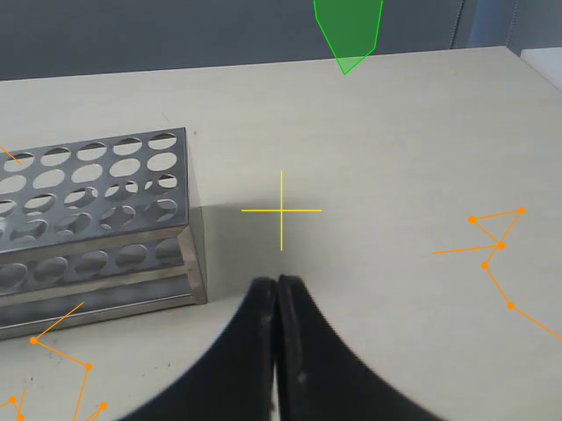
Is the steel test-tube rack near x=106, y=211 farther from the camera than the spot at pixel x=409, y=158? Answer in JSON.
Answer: {"estimate": false}
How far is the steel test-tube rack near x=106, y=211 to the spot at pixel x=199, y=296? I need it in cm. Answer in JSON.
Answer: {"estimate_cm": 9.2}
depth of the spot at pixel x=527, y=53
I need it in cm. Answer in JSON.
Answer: {"estimate_cm": 64.0}
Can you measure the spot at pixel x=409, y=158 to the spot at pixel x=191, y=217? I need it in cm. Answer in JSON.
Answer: {"estimate_cm": 25.8}
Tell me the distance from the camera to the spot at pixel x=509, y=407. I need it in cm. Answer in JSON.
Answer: {"estimate_cm": 25.6}
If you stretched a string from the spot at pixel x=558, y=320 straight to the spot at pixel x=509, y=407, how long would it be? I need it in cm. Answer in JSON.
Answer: {"estimate_cm": 8.0}
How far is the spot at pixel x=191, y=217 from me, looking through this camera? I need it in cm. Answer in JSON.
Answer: {"estimate_cm": 28.2}
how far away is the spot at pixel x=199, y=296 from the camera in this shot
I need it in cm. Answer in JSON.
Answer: {"estimate_cm": 31.4}
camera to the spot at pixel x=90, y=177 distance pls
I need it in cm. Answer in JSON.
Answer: {"estimate_cm": 30.0}
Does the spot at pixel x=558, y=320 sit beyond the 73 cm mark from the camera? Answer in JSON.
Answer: {"estimate": false}
